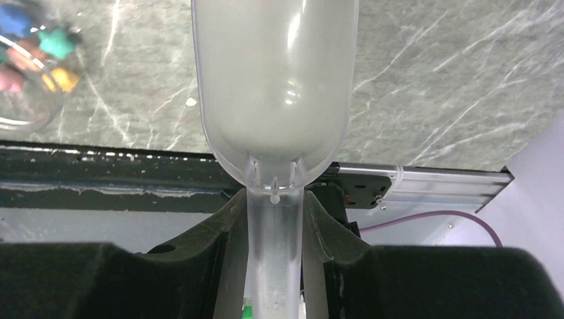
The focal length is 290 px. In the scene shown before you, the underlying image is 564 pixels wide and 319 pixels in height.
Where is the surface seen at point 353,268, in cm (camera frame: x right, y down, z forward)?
(0.9, 1.6, 4.1)

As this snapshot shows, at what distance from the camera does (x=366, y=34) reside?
0.25 meters

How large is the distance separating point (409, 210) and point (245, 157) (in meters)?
0.42

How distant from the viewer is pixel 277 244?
12.2cm

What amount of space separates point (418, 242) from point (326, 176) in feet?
1.01

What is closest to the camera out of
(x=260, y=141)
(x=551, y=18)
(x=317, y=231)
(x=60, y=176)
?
(x=317, y=231)

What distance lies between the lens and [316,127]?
11.2cm

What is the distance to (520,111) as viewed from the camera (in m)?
0.33

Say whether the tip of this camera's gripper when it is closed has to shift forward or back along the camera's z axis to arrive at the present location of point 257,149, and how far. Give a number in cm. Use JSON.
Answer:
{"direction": "back", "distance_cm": 3.7}

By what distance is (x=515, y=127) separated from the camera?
13.91 inches

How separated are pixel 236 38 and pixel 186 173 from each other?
291mm

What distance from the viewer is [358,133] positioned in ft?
1.11

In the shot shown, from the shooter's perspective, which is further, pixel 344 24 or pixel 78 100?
pixel 78 100

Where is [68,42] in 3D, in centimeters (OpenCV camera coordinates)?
(-17.5, -9.3, 22.8)

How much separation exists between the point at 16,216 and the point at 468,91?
60.3cm

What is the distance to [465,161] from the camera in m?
0.39

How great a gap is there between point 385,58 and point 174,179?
0.28m

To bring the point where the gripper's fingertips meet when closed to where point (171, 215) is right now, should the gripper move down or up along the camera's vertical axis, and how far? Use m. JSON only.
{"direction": "down", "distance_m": 0.066}

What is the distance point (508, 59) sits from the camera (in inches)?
11.09

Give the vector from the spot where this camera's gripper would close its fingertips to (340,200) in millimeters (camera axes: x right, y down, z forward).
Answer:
(73, 35, 219)

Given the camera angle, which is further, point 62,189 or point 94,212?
point 94,212

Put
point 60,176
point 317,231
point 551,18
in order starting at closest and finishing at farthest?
point 317,231, point 551,18, point 60,176

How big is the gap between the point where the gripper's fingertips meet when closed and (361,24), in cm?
17.8

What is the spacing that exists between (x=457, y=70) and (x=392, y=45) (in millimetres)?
80

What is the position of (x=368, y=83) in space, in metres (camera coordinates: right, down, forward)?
(0.081, -0.075, 0.289)

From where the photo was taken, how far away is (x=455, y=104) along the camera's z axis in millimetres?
318

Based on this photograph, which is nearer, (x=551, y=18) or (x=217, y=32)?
(x=217, y=32)
